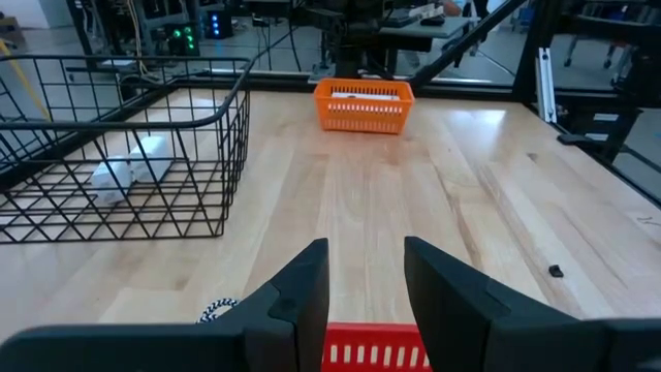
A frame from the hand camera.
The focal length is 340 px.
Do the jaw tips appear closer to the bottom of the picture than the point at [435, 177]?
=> yes
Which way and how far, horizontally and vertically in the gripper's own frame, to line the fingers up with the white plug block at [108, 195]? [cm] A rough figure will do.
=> 25 centimetres left, then 7 centimetres down
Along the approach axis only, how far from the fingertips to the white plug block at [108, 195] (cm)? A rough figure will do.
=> about 23 centimetres
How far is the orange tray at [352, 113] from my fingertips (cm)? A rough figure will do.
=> about 43 centimetres
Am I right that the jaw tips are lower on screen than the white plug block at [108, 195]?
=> yes
